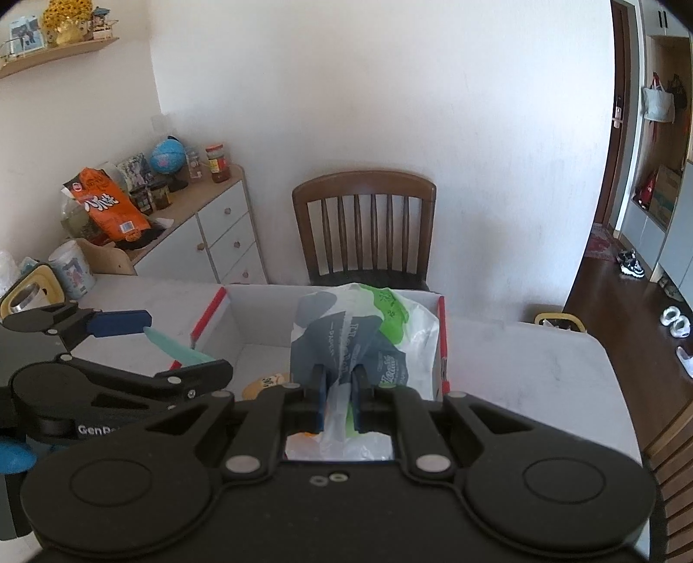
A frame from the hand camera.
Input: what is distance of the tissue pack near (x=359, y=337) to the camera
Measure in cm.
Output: The camera is 15.0 cm from the tissue pack near (x=359, y=337).
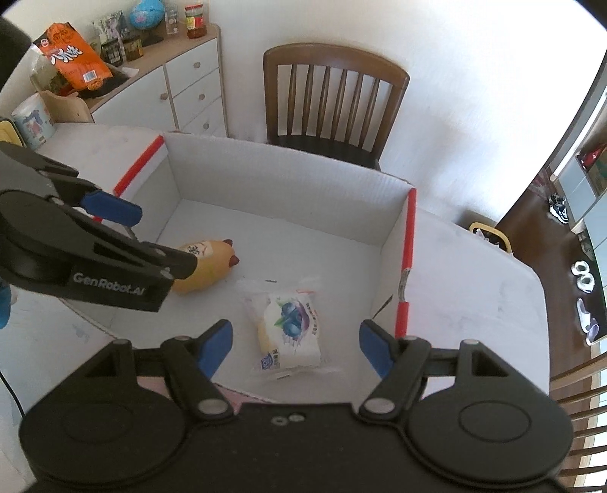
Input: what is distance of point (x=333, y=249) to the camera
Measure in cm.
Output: The camera is 32.6 cm from point (x=333, y=249).
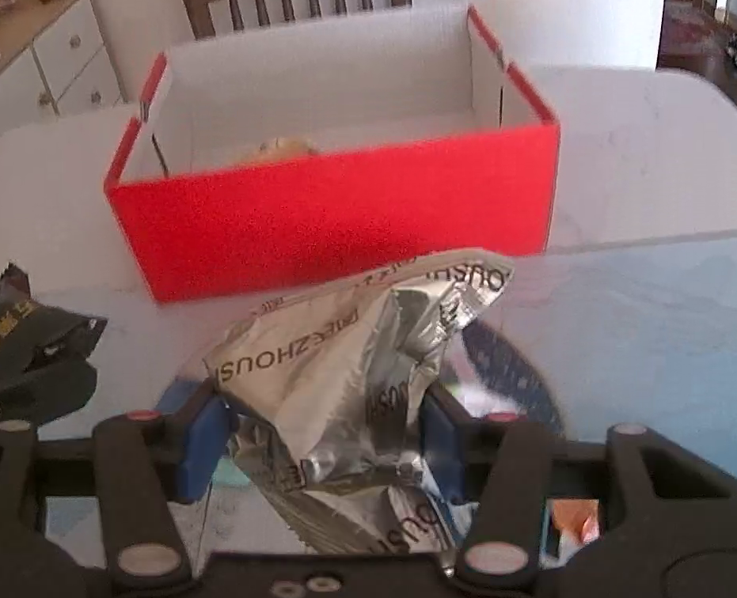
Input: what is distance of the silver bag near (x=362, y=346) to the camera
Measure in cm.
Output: The camera is 12.1 cm from the silver bag near (x=362, y=346).
